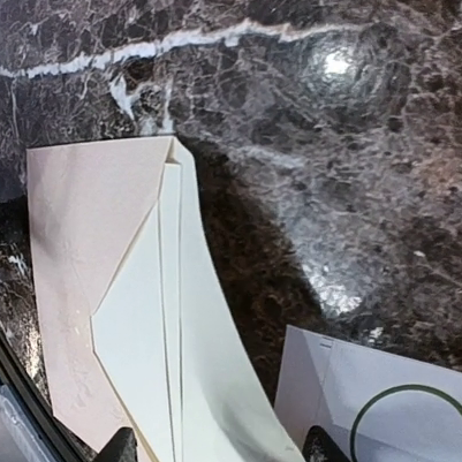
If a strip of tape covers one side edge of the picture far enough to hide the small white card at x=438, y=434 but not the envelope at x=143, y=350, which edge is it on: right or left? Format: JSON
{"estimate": "right"}
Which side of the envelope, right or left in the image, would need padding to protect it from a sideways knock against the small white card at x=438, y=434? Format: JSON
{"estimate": "right"}
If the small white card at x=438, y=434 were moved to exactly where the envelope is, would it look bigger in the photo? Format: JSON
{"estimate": "no"}
